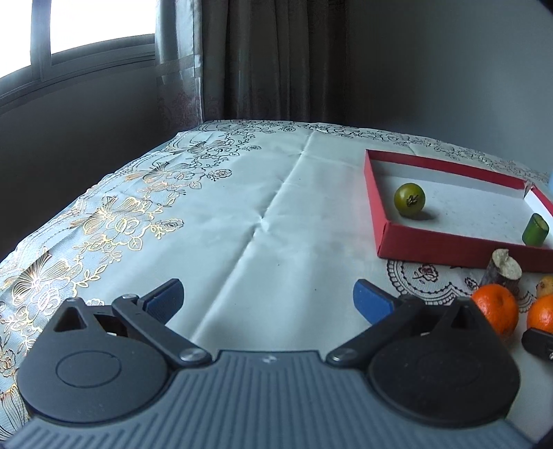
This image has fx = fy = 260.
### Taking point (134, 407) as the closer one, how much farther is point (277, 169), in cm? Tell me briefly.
Around 30.9 centimeters deeper.

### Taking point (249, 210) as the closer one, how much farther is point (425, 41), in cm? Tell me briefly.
Around 50.5 centimeters deeper.

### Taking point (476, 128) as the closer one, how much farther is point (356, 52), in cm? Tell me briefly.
Around 23.7 centimeters deeper.

